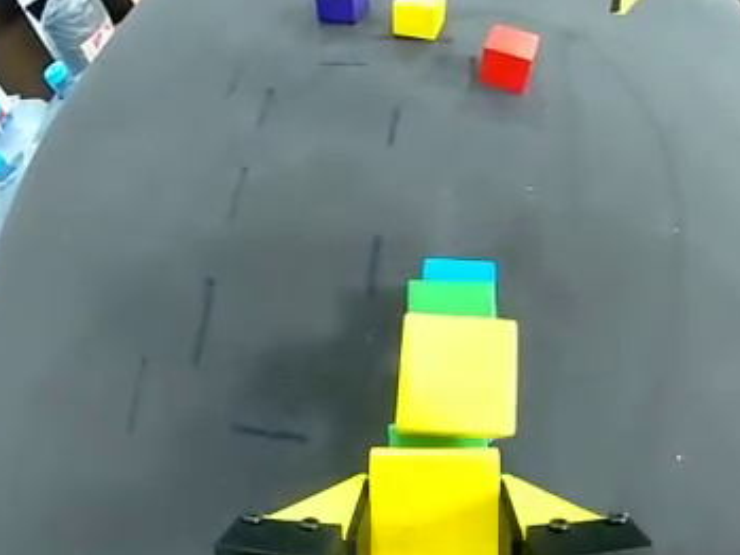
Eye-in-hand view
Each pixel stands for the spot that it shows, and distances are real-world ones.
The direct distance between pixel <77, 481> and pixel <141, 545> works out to 5.2 centimeters.
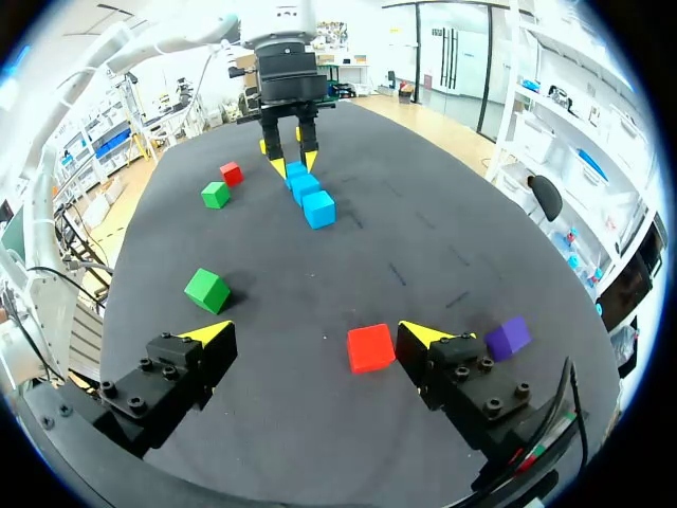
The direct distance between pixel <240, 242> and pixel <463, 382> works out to 26.1 centimeters.
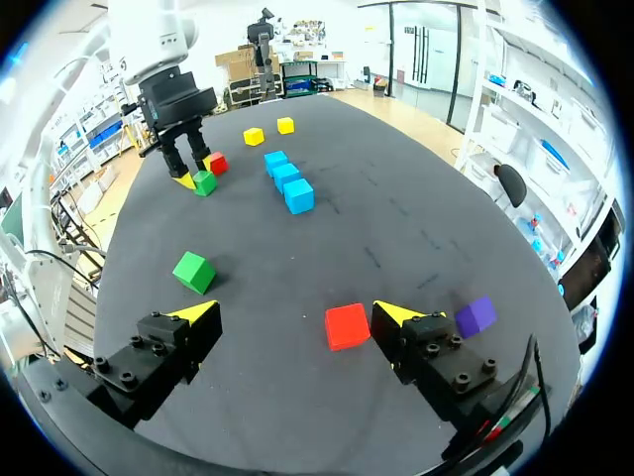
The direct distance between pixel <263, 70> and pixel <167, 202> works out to 240.3 centimeters.
